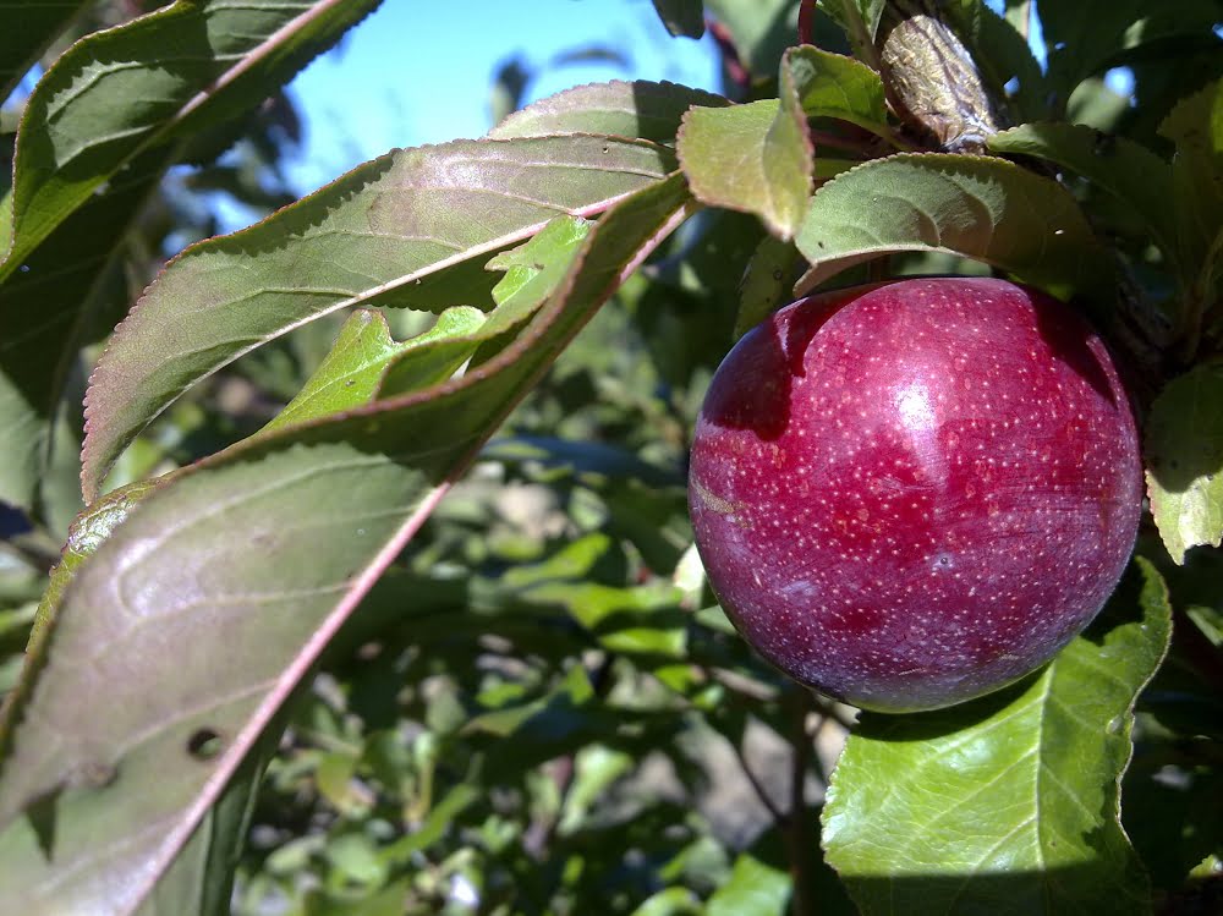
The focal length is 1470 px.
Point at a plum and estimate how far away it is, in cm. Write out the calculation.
Location: (916, 487)
Edges: (707, 568), (1129, 406)
Size in the image = sqrt((1129 - 707)**2 + (568 - 406)**2) = 452 px
True size ~ 5.3 cm
Depth = focal length * true size / size in the image = 1470 * 5.3 / 452 = 17.2 cm
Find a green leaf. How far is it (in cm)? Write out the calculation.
Location: (346, 263)
Edges: (92, 380), (654, 146)
Size in the image = sqrt((654 - 92)**2 + (380 - 146)**2) = 609 px
True size ~ 7.3 cm
Depth = focal length * true size / size in the image = 1470 * 7.3 / 609 = 17.6 cm
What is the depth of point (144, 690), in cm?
14.4
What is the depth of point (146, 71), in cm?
19.8
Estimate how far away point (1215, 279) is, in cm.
17.6
